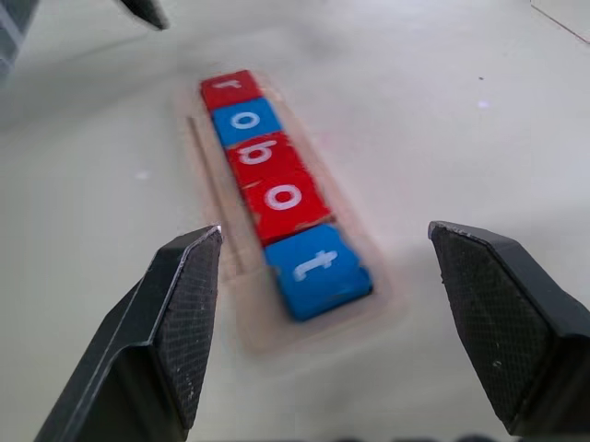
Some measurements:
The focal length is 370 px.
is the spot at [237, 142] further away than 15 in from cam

nope

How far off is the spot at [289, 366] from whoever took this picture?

4.8 in

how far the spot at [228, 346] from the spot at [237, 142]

3.9 in

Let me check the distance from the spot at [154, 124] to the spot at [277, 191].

3.9 in

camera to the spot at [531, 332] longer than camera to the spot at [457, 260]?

nope

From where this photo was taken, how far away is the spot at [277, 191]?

6.3 in

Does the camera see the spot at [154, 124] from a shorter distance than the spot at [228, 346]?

nope

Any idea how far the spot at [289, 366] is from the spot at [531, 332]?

3.1 in

